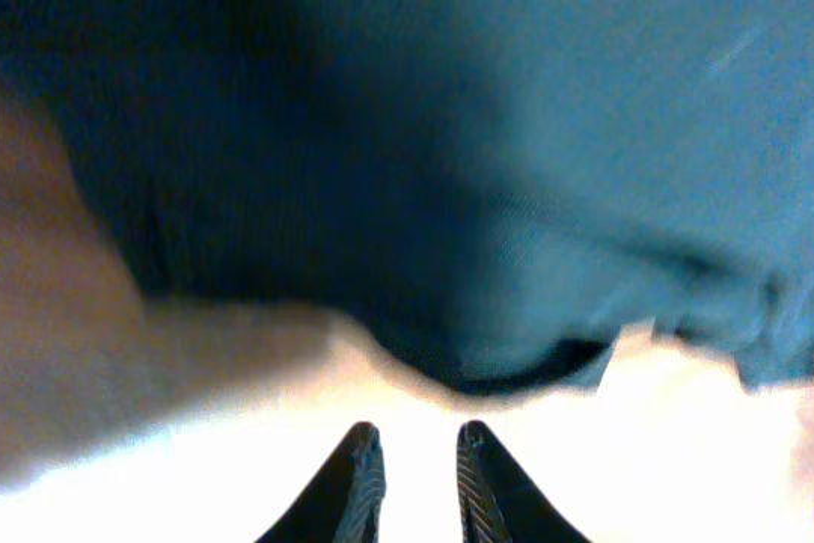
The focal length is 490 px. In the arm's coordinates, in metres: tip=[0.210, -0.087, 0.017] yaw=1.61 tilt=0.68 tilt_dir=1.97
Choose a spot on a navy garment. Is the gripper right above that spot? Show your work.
Navy garment: at (440, 211)
Going straight down, the gripper lands at: (344, 390)
Offset right in the image ≈ 0.021 m
Offset up in the image ≈ 0.042 m
Image right, in the arm's axes = (cos(yaw), sin(yaw)) = (cos(1.61), sin(1.61)) = (-0.039, 0.999)
Image up, in the arm's axes = (-sin(yaw), cos(yaw)) = (-0.999, -0.039)
Move = offset right × image right + offset up × image up = 0.021 × (-0.039, 0.999) + 0.042 × (-0.999, -0.039) = (-0.043, 0.019) m
Target = tip + move = (0.210, -0.087) + (-0.043, 0.019) = (0.167, -0.068) m
Length of the move = √((-0.043)² + 0.019²) = 0.047 m
Lined up (within 0.02 m)? 0.047 ≥ 0.02, so no
